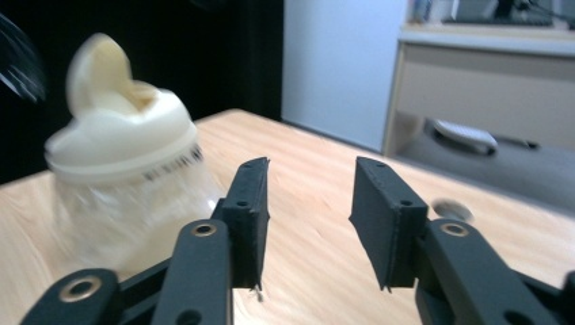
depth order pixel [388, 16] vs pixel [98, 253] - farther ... pixel [388, 16]
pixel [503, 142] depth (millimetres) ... 1847
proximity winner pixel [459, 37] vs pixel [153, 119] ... pixel [153, 119]
